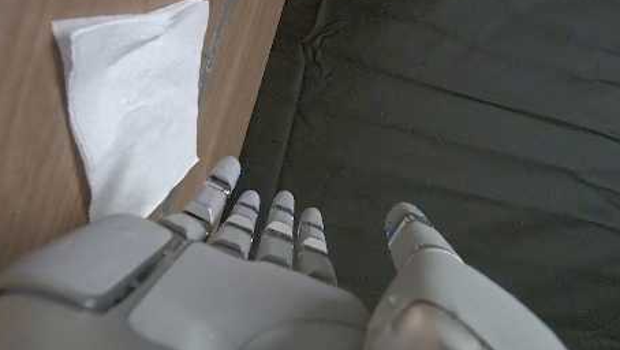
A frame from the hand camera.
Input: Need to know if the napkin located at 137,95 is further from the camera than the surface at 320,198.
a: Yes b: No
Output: b
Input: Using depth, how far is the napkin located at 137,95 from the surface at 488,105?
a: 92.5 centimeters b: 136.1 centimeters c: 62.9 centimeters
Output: c
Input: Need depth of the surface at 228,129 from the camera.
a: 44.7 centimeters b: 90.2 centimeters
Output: a
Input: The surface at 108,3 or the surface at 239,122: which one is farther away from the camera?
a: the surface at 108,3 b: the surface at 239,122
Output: b
